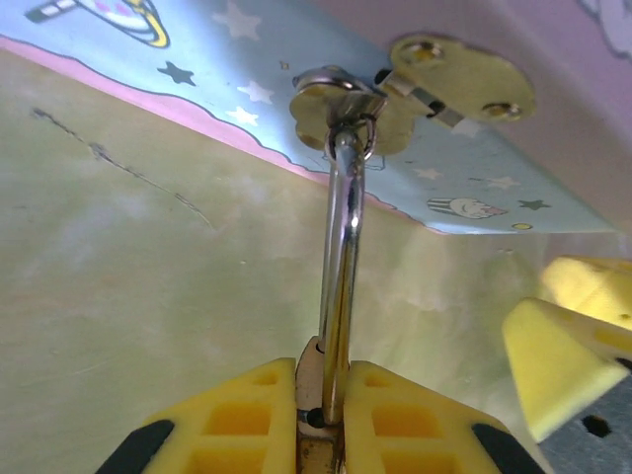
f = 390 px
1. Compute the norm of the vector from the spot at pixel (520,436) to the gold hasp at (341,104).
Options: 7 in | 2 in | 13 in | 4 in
7 in
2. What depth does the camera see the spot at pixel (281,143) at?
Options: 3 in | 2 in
3 in
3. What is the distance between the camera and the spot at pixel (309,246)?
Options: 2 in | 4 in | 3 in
4 in
